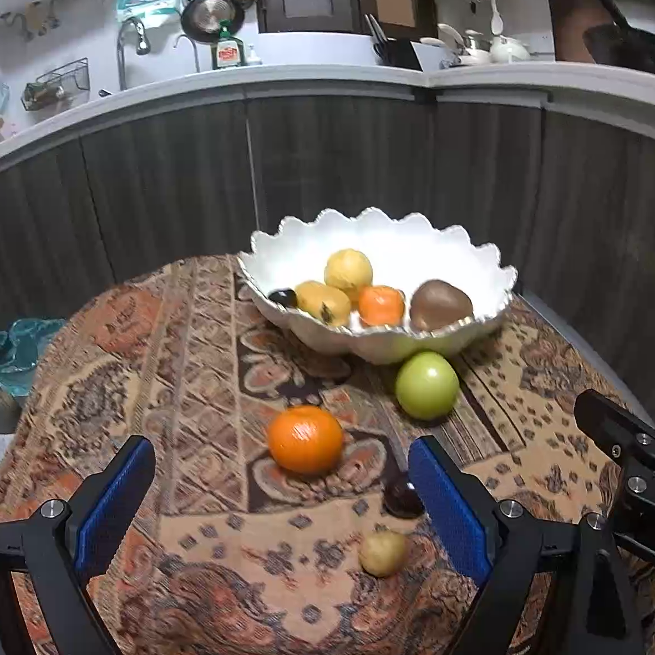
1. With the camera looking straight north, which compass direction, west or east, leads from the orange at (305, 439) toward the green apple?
East.
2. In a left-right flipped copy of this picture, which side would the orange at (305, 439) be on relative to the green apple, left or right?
Right.
